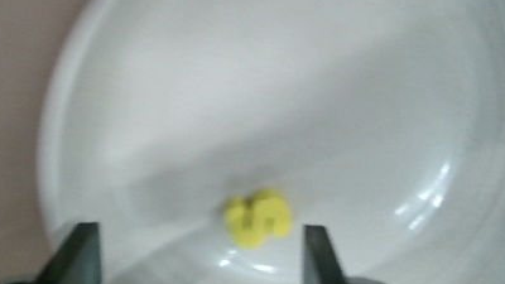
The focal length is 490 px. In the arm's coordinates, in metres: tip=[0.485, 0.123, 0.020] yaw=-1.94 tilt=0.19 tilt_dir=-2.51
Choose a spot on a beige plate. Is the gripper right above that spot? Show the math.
Beige plate: pixel (486, 82)
Going straight down, the gripper lands at: (198, 214)
Offset right in the image ≈ 0.115 m
Offset up in the image ≈ 0.046 m
Image right, in the arm's axes = (cos(yaw), sin(yaw)) = (cos(-1.94), sin(-1.94)) = (-0.361, -0.933)
Image up, in the arm's axes = (-sin(yaw), cos(yaw)) = (0.933, -0.361)
Move = offset right · image right + offset up · image up = 0.115 · (-0.361, -0.933) + 0.046 · (0.933, -0.361) = (0.001, -0.124) m
Target = tip + move = (0.485, 0.123) + (0.001, -0.124) = (0.486, -0.001) m
Length of the move = √(0.001² + (-0.124)²) = 0.124 m
Lined up (within 0.02 m)? 0.124 ≥ 0.02, so no
